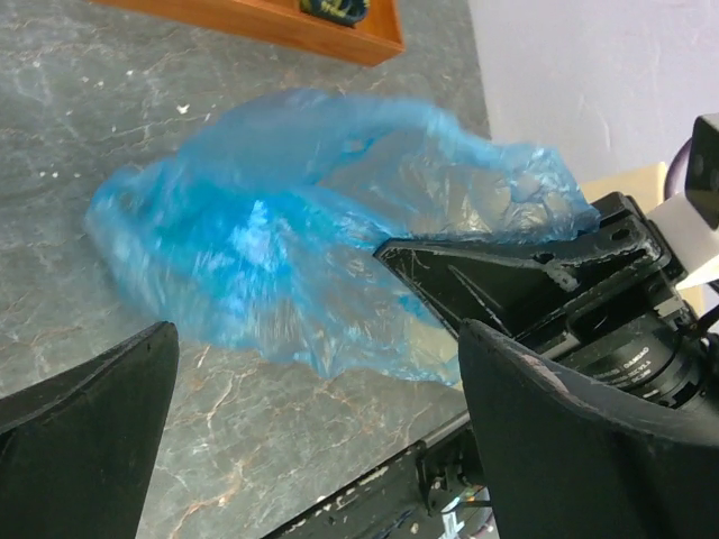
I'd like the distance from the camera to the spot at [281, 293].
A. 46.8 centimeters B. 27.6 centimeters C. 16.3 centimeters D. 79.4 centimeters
B.
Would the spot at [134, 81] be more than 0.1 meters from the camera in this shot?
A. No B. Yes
B.
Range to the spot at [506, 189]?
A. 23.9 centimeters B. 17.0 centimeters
A.
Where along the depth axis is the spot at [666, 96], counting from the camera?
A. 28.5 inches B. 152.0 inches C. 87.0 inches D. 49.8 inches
A.
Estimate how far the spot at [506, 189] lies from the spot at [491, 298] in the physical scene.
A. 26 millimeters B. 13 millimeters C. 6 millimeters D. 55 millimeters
D.
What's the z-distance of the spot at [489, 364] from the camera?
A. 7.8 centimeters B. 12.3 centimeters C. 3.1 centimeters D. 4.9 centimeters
B.
